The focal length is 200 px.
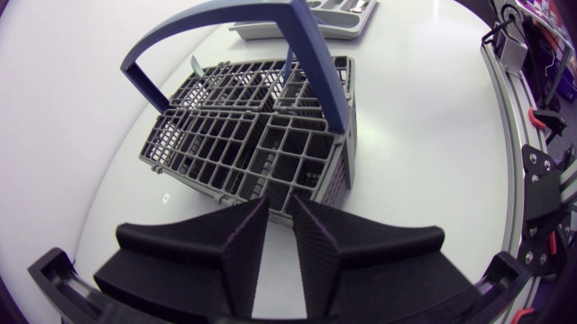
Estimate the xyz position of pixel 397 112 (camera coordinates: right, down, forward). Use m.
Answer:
(0.164, -0.047, 0.250)

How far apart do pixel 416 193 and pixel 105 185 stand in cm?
72.4

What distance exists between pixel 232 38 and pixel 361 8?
40.4cm

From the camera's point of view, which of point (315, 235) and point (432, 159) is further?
point (432, 159)

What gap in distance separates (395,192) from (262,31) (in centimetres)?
46.1

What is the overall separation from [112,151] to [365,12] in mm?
818

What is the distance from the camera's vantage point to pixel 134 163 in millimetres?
420

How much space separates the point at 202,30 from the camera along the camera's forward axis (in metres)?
0.676

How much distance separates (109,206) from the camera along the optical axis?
0.382 metres

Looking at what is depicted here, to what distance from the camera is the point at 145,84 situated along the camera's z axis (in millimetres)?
190

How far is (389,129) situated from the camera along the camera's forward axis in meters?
0.243

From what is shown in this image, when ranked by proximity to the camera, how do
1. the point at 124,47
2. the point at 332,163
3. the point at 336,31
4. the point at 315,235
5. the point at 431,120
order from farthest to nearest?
1. the point at 124,47
2. the point at 336,31
3. the point at 431,120
4. the point at 332,163
5. the point at 315,235

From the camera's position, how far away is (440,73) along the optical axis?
0.252 metres

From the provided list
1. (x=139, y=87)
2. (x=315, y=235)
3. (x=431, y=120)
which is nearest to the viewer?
(x=315, y=235)

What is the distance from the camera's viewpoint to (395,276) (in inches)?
1.26

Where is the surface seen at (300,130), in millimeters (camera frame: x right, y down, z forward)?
(14, -12, 140)

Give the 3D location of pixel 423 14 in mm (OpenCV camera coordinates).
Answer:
(371, -343, 347)

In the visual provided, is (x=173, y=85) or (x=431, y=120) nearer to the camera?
(x=431, y=120)

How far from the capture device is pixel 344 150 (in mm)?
144

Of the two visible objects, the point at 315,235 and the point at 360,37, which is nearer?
the point at 315,235

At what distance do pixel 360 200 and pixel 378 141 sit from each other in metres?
0.080

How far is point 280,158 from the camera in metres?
0.145

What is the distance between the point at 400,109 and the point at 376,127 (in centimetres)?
5.0
